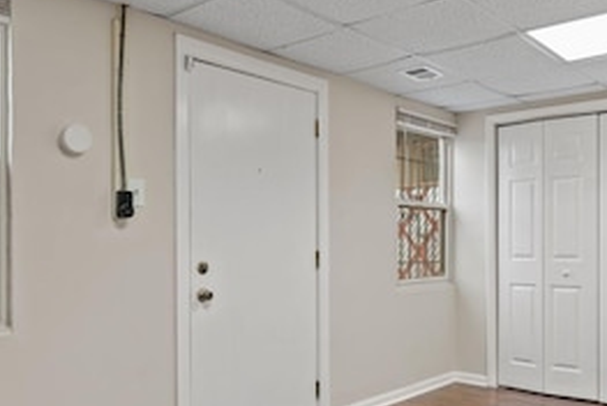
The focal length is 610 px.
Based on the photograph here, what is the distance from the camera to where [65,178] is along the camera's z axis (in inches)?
109

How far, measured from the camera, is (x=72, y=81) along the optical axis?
2.81 m

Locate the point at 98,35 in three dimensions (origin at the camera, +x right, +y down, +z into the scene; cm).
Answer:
(-92, -75, 291)

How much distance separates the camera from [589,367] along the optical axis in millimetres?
4259

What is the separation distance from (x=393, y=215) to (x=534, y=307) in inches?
52.7

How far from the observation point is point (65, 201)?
2753 mm

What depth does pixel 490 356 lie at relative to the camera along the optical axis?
188 inches

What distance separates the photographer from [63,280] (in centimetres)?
273

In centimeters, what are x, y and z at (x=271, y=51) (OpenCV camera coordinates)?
(-17, -87, 364)

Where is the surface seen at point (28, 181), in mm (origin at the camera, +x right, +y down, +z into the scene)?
(-1129, -82, 2641)

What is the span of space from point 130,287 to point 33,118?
2.82 feet

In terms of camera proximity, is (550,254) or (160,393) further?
(550,254)

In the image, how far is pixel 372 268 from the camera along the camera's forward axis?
4.31 meters

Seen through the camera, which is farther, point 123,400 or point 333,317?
point 333,317

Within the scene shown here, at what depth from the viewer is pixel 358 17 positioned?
3.02 m

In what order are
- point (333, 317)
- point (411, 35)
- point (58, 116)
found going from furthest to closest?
point (333, 317) → point (411, 35) → point (58, 116)

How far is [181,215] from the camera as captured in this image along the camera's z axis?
317cm

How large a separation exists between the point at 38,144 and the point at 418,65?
2229 millimetres

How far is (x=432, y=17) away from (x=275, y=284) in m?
1.74

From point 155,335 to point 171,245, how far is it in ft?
1.49

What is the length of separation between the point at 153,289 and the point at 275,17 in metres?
1.47

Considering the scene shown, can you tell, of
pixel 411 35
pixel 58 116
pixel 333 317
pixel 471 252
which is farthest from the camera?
pixel 471 252

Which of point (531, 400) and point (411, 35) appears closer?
point (411, 35)
